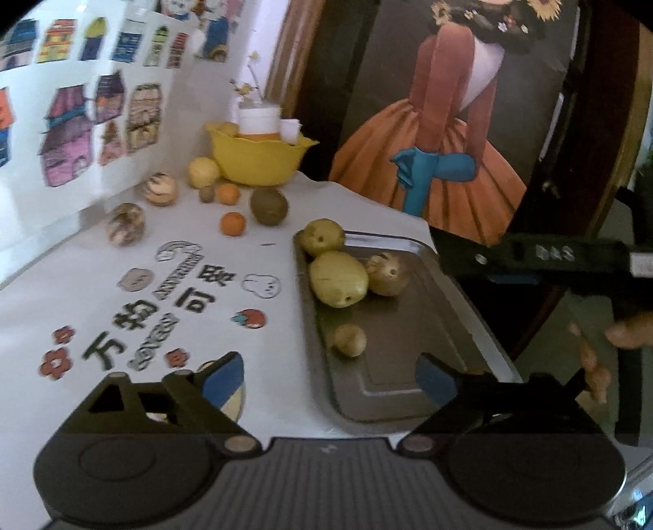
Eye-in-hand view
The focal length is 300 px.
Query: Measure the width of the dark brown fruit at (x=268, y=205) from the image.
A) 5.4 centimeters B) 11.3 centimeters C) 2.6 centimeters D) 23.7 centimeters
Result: A
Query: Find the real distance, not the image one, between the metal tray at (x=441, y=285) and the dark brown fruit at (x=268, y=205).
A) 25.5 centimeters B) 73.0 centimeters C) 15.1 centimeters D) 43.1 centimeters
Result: A
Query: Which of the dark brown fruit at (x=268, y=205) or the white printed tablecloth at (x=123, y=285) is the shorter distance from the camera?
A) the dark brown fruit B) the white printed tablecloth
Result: B
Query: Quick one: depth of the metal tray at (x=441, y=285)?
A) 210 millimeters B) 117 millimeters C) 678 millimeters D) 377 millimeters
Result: D
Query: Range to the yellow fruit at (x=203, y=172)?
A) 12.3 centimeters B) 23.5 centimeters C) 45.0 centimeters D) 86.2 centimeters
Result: C
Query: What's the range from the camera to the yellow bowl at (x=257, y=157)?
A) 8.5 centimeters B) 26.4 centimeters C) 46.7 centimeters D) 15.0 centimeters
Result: C
